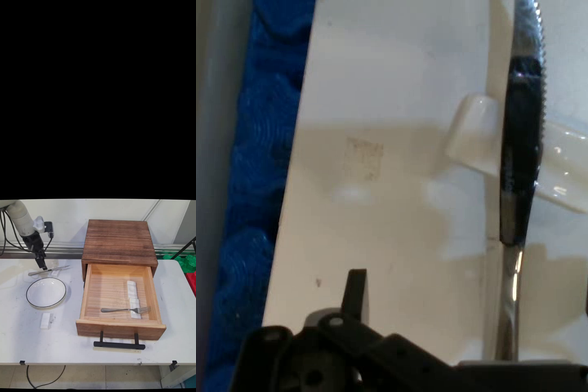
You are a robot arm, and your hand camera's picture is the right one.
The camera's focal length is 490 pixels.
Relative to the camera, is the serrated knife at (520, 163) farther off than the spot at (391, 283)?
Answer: no
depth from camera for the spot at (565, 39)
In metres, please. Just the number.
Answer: 0.227
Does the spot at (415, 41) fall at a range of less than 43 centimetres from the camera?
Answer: yes
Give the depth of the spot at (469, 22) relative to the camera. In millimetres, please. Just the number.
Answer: 232
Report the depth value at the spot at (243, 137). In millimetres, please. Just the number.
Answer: 464
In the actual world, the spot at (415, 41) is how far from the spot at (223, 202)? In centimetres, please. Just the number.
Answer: 36.9
